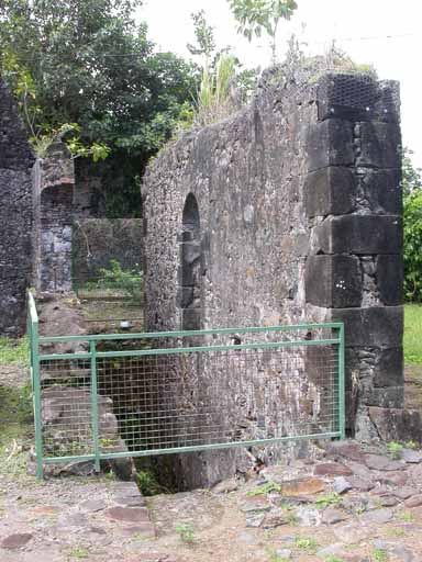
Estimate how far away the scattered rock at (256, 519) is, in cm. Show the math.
Endpoints: (245, 522), (264, 517)
Physical span ≈ 11.3 cm
Span in pixels = √((264 - 245)² + (522 - 517)²) = 20 px
Focal length ≈ 670 px
Distance = focal length × physical span / span in pixels = 670 × 11.3 / 20 = 378.6 cm
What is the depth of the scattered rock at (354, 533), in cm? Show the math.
Endpoints: (334, 534), (370, 532)
Physical span ≈ 19.1 cm
Span in pixels = √((370 - 334)² + (534 - 532)²) = 36 px
Distance = focal length × physical span / span in pixels = 670 × 19.1 / 36 = 355.5 cm
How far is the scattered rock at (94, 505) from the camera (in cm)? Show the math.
Endpoints: (80, 506), (105, 506)
Physical span ≈ 14.3 cm
Span in pixels = 105 - 80 = 25 px
Distance = focal length × physical span / span in pixels = 670 × 14.3 / 25 = 383.2 cm
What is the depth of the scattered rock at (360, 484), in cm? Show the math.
Endpoints: (346, 478), (374, 486)
Physical span ≈ 17.5 cm
Span in pixels = √((374 - 346)² + (486 - 478)²) = 29 px
Distance = focal length × physical span / span in pixels = 670 × 17.5 / 29 = 404.3 cm
